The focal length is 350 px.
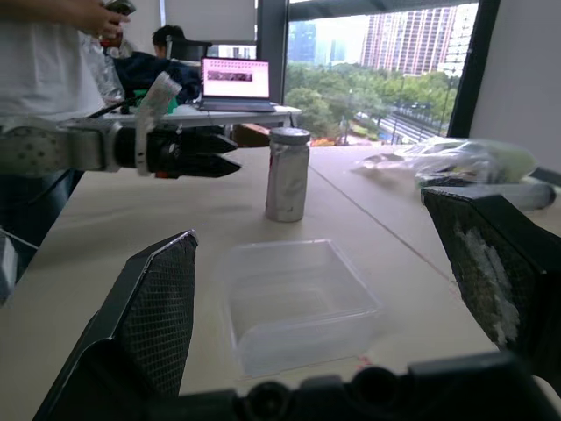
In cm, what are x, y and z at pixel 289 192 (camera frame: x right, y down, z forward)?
(1.7, -2.5, 44.9)

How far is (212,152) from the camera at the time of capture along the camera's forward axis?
41.9cm

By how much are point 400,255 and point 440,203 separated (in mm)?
314

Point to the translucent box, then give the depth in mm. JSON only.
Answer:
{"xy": [298, 298], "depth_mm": 317}

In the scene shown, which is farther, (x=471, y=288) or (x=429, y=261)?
(x=429, y=261)

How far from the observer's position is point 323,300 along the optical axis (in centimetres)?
31.7

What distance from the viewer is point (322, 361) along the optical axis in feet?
0.827

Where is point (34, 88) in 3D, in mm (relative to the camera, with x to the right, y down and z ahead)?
(-613, -314, 857)

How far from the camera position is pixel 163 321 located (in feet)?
0.247

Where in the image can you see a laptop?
[235,82]

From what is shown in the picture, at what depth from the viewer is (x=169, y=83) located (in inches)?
15.41

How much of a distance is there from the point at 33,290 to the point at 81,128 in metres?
0.179

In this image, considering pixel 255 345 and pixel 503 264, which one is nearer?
pixel 503 264

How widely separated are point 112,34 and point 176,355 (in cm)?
99.5

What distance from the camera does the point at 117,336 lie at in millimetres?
61

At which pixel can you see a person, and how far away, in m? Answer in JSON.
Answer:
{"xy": [53, 53], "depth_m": 0.877}

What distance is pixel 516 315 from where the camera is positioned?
6.5 centimetres

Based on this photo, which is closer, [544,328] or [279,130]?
[544,328]

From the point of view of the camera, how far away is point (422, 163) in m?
0.597

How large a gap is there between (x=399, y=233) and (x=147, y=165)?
318mm
